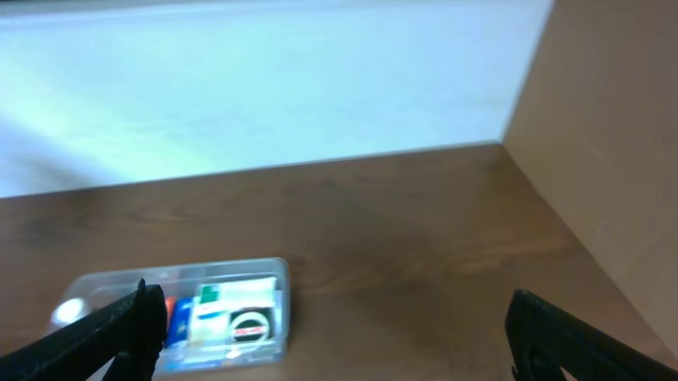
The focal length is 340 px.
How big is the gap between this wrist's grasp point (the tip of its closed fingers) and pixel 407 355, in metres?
0.482

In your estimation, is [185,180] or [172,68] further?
[185,180]

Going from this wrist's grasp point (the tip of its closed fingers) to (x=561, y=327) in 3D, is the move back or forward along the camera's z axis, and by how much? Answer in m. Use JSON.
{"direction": "back", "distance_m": 0.021}

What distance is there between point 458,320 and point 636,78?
17.90 inches

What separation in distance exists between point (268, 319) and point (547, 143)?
643 mm

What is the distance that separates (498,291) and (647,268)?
0.219 metres

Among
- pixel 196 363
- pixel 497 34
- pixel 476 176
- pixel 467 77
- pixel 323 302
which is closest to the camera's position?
pixel 196 363

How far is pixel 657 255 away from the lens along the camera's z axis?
51.1cm

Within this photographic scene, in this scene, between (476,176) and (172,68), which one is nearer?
(172,68)

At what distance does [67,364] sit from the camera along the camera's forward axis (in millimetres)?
62

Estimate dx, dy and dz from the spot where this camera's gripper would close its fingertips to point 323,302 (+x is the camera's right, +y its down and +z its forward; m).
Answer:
(-0.020, 0.156, 0.484)

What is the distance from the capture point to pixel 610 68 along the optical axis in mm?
548

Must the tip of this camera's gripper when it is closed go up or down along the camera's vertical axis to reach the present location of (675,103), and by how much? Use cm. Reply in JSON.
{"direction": "up", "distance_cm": 15.1}

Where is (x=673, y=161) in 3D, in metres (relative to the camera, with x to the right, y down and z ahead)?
(0.468, -0.038, 0.473)

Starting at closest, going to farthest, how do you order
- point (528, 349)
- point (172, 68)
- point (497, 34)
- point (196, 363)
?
point (528, 349) < point (196, 363) < point (172, 68) < point (497, 34)

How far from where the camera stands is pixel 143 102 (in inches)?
26.02

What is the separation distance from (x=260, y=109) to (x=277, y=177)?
16.8 centimetres

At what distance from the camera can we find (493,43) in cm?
68.9

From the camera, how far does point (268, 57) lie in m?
0.639

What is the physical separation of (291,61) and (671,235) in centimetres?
66.4

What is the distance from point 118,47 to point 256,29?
240 millimetres

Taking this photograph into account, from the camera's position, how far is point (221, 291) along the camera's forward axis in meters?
0.532

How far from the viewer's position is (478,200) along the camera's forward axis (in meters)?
0.736

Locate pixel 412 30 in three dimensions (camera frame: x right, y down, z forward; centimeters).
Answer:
(14.5, -30.0, 64.6)

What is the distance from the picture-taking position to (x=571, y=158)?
650mm

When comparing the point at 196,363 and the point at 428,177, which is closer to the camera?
the point at 196,363

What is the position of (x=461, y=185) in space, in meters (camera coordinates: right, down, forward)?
(0.281, -0.007, 0.769)
